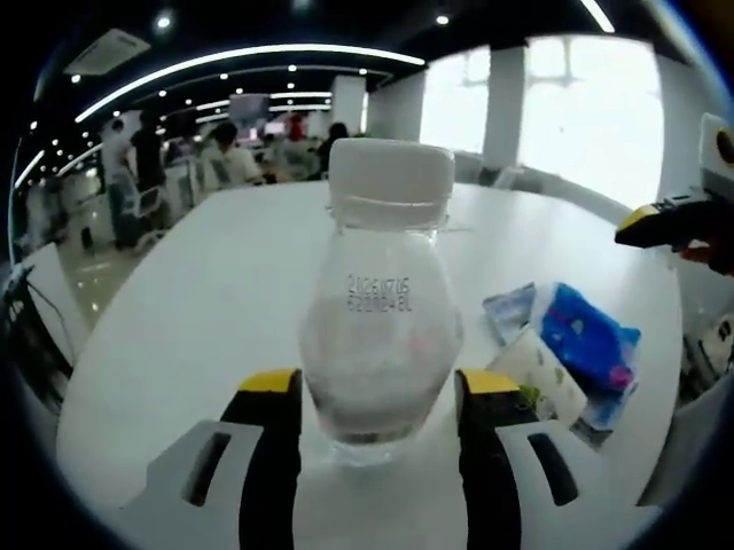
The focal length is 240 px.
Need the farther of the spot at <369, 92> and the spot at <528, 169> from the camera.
spot at <369, 92>
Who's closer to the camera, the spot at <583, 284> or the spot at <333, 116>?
spot at <583, 284>
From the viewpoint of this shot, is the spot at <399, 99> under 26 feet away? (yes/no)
yes
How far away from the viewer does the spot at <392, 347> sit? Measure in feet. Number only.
0.2
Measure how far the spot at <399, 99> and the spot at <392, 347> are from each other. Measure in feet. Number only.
18.6
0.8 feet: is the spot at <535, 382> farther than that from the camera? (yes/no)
no
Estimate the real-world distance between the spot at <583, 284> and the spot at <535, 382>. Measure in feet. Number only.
1.2
